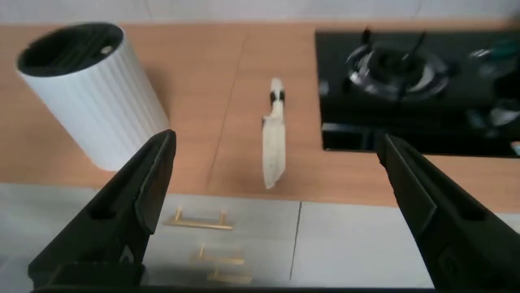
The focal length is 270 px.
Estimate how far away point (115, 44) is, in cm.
37.3
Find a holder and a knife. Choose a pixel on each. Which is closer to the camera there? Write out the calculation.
Holder: at (89, 93), depth ≈ 34.4 cm
Knife: at (273, 142), depth ≈ 48.1 cm
Depths: 34.4 < 48.1
Closer to the camera: holder
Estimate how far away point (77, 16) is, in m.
0.857
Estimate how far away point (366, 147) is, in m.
0.479
